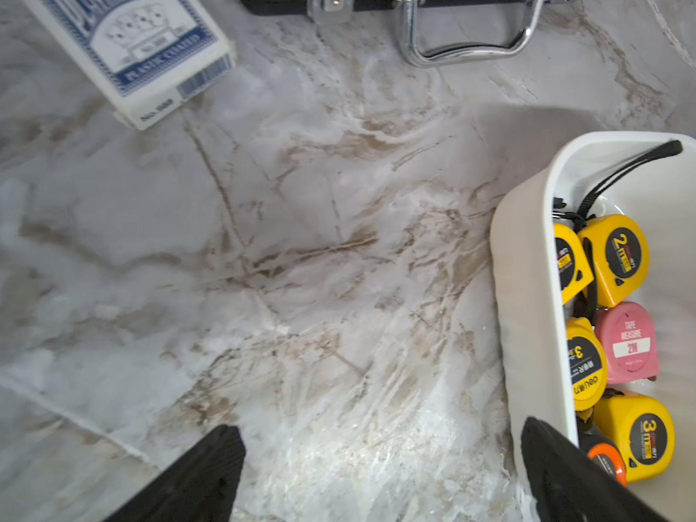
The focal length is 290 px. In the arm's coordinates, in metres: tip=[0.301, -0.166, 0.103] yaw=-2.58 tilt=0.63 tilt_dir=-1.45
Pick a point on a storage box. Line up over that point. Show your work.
Storage box: at (675, 196)
Where the gripper would land: (339, 372)
Gap right in the picture ≈ 0.245 m
Gap up in the picture ≈ 0.112 m
Picture right, in the arm's axes = (cos(yaw), sin(yaw)) = (cos(-2.58), sin(-2.58)) = (-0.846, -0.533)
Picture up, in the arm's axes = (-sin(yaw), cos(yaw)) = (0.533, -0.846)
Move = gap right × picture right + gap up × picture up = 0.245 × (-0.846, -0.533) + 0.112 × (0.533, -0.846) = (-0.148, -0.225) m
New position = tip + move = (0.301, -0.166) + (-0.148, -0.225) = (0.153, -0.391) m
Length of the move = √((-0.148)² + (-0.225)²) = 0.269 m
Already lined up (within 0.02 m)? 0.269 ≥ 0.02, so no
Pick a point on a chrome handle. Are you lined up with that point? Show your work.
Chrome handle: at (455, 53)
Where the gripper would land: (339, 372)
Gap right in the picture ≈ 0.078 m
Gap up in the picture ≈ 0.203 m
Picture right, in the arm's axes = (cos(yaw), sin(yaw)) = (cos(-2.58), sin(-2.58)) = (-0.846, -0.533)
Picture up, in the arm's axes = (-sin(yaw), cos(yaw)) = (0.533, -0.846)
Move = gap right × picture right + gap up × picture up = 0.078 × (-0.846, -0.533) + 0.203 × (0.533, -0.846) = (0.042, -0.213) m
New position = tip + move = (0.301, -0.166) + (0.042, -0.213) = (0.343, -0.379) m
Length of the move = √(0.042² + (-0.213)²) = 0.217 m
Lined up (within 0.02 m)? 0.217 ≥ 0.02, so no
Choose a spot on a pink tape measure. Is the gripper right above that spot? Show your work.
Pink tape measure: at (626, 336)
Where the gripper would land: (339, 372)
Gap right in the picture ≈ 0.209 m
Gap up in the picture ≈ 0.015 m
Picture right, in the arm's axes = (cos(yaw), sin(yaw)) = (cos(-2.58), sin(-2.58)) = (-0.846, -0.533)
Picture up, in the arm's axes = (-sin(yaw), cos(yaw)) = (0.533, -0.846)
Move = gap right × picture right + gap up × picture up = 0.209 × (-0.846, -0.533) + 0.015 × (0.533, -0.846) = (-0.169, -0.124) m
New position = tip + move = (0.301, -0.166) + (-0.169, -0.124) = (0.132, -0.290) m
Length of the move = √((-0.169)² + (-0.124)²) = 0.210 m
Lined up (within 0.02 m)? 0.210 ≥ 0.02, so no
